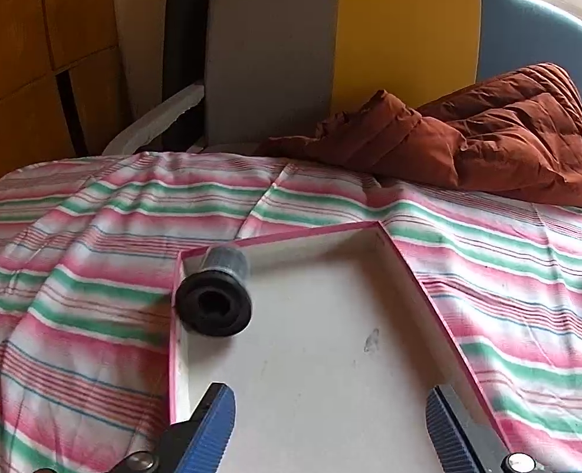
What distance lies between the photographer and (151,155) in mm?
552

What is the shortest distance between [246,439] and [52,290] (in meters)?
0.27

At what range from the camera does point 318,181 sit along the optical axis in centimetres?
46.2

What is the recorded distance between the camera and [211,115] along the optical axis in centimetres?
105.6

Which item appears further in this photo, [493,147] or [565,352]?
[493,147]

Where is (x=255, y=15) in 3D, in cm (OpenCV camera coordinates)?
(-11.7, -63.7, 89.5)

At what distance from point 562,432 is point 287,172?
0.43 metres

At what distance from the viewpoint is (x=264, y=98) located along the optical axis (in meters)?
0.99

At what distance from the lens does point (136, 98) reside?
4.432 feet

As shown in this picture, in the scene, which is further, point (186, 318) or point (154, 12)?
point (154, 12)

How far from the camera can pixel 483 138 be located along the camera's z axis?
465 millimetres

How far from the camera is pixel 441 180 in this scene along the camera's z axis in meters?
0.43

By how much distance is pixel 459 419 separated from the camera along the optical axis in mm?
83

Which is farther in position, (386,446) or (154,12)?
(154,12)

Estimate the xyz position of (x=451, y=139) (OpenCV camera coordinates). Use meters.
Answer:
(0.211, -0.138, 0.445)

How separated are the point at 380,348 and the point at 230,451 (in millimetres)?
133

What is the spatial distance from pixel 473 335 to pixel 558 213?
12.37 inches

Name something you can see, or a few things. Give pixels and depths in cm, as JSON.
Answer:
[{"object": "black ribbed cylinder", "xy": [217, 294], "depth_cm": 26.8}, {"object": "pink-rimmed white tray", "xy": [333, 446], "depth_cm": 20.0}]
